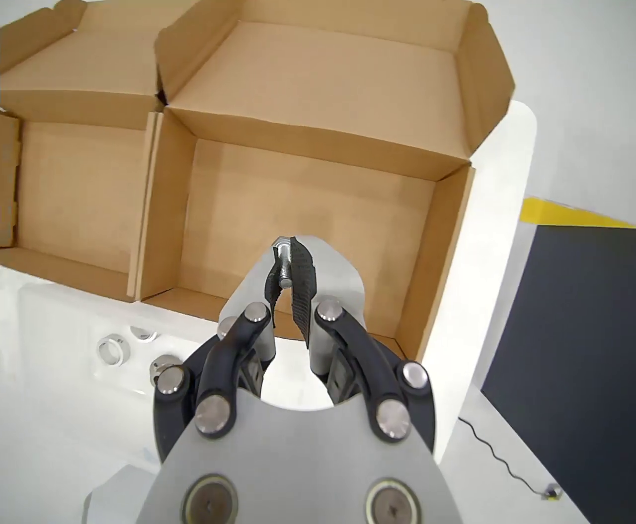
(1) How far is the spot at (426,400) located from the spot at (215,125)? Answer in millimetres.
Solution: about 304 millimetres
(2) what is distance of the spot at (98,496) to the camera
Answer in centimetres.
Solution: about 37 centimetres
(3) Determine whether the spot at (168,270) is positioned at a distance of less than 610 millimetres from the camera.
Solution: yes
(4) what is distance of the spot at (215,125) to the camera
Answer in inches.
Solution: about 10 inches
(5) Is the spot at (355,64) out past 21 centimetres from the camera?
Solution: yes
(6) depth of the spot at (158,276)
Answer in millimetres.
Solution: about 290 millimetres
